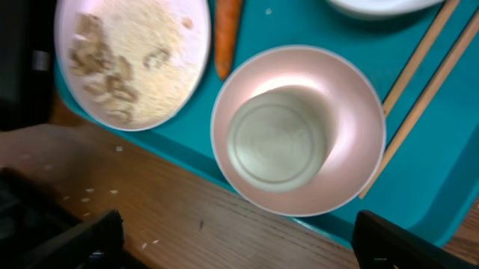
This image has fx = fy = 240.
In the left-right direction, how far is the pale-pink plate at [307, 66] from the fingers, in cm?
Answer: Right 5.0 cm.
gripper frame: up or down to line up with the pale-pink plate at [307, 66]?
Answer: Up.
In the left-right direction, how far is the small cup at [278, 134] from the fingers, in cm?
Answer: Right 2.3 cm.
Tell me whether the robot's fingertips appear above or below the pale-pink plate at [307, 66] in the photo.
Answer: Below.
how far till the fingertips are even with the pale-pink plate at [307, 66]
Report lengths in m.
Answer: 0.107 m.
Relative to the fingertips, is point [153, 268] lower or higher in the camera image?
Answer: Lower.
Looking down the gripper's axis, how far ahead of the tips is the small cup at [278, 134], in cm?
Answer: 5.0 cm.
